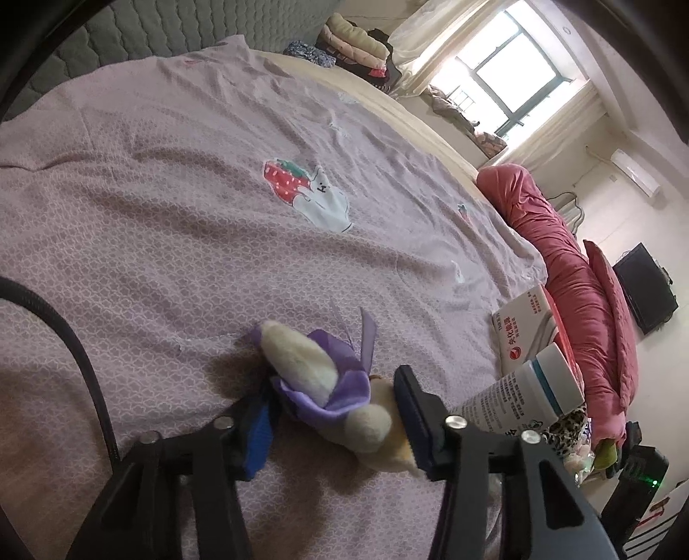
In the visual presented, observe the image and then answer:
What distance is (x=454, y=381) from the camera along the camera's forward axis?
0.636 ft

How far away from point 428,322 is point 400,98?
8.783 ft

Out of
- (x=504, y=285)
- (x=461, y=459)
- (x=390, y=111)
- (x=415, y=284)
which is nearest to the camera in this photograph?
(x=461, y=459)

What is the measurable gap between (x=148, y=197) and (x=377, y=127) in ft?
1.57

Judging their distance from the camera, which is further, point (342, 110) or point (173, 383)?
point (342, 110)

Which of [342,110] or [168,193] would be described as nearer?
[168,193]

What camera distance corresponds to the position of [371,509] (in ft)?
0.34

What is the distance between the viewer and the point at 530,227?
2.920ft

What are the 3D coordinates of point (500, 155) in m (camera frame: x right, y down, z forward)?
(1.797, -1.640, 2.253)

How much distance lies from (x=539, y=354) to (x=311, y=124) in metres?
0.36

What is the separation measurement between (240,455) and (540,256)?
3.198ft

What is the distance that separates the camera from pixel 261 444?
7.4cm

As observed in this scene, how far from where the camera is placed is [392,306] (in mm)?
184

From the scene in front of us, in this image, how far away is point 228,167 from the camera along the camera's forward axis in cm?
16.0

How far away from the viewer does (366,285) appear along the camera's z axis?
176 millimetres

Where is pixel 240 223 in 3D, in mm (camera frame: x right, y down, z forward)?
(-53, -41, 128)

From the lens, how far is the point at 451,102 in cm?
215.5
